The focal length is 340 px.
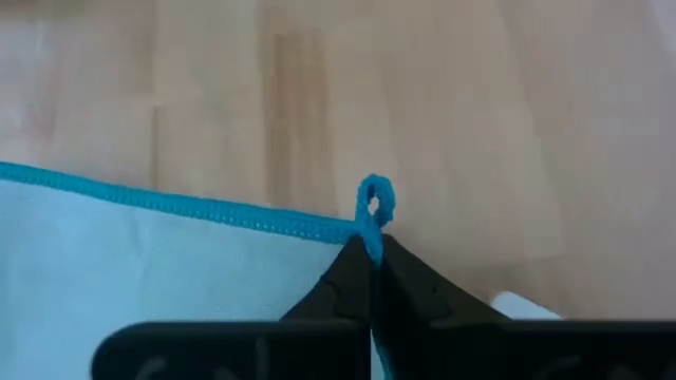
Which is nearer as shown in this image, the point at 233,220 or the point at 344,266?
the point at 344,266

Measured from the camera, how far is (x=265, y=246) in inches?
4.49

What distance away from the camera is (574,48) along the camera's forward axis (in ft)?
0.368

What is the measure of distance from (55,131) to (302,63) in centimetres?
10.4

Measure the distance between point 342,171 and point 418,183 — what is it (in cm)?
2.5

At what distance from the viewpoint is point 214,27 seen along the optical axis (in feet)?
0.446

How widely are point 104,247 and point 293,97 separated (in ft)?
0.287

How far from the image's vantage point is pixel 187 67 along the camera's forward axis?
134mm

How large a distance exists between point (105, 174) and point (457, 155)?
129 millimetres

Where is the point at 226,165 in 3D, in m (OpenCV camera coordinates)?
(-0.041, -0.010, 0.122)

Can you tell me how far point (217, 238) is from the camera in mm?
117

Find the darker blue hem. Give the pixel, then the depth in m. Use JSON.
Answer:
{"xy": [376, 197], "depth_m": 0.107}

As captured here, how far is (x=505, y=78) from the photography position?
113 mm

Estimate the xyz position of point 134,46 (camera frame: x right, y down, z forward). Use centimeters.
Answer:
(-8.5, -6.0, 14.0)

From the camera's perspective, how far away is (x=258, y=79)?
127mm

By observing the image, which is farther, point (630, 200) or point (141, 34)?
point (141, 34)

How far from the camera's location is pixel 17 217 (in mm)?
131

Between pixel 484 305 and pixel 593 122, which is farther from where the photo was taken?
pixel 593 122
